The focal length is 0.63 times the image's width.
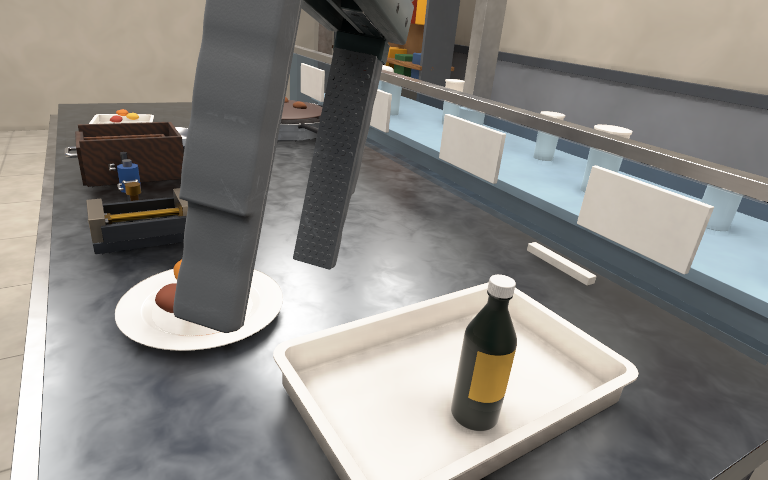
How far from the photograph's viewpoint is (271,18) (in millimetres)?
147

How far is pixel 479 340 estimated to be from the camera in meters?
0.615

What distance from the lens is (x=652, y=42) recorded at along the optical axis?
2.855 metres

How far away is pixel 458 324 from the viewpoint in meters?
0.898

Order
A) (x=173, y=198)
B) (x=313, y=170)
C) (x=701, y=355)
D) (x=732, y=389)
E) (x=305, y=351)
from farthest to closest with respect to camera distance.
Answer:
(x=173, y=198) → (x=701, y=355) → (x=732, y=389) → (x=305, y=351) → (x=313, y=170)

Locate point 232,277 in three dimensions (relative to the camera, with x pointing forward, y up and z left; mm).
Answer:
(169, -13, 52)

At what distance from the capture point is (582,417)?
0.695 metres

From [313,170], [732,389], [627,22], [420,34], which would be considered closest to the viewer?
[313,170]

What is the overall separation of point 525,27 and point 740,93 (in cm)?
163.8

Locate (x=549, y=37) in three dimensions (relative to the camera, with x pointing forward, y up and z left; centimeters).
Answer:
(346.9, 143.3, -117.1)

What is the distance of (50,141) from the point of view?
6.199ft

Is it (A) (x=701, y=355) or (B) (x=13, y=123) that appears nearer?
(A) (x=701, y=355)

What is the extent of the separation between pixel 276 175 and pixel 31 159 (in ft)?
11.838

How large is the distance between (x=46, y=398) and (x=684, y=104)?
308.2cm

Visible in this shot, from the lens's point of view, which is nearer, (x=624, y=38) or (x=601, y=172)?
(x=601, y=172)

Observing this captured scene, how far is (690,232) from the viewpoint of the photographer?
92.2 cm

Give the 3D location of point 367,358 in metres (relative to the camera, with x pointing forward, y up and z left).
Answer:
(0.790, -0.191, 0.027)

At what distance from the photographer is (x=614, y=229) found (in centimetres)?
106.0

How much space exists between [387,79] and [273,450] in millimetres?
1485

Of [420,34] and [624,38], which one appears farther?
[420,34]

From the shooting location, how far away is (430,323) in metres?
0.867

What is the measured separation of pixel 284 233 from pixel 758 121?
2475mm

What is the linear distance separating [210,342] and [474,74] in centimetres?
260.6
